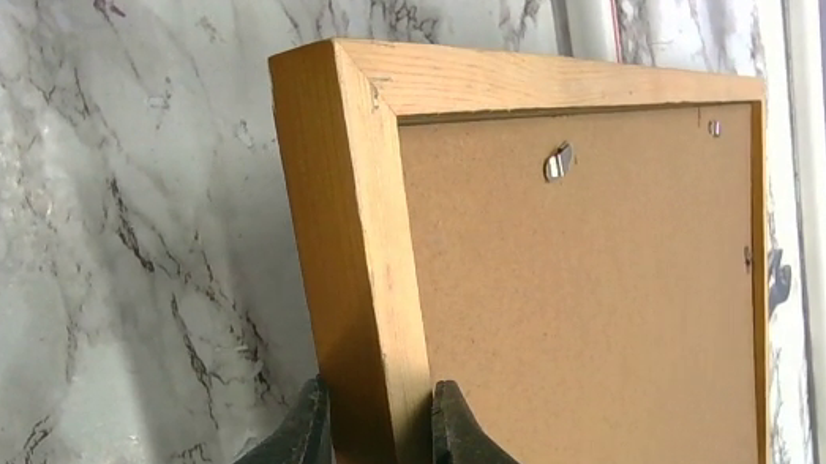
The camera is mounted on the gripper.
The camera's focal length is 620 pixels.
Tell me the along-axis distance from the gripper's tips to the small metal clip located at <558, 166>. 9.0 cm.
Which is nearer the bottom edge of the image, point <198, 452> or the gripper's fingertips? Point <198, 452>.
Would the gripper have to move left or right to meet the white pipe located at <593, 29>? Right.
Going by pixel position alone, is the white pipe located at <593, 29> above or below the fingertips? Above.
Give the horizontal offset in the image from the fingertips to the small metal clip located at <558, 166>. Right: 5.4 cm.
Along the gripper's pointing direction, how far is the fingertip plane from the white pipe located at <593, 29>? 24.5 cm.
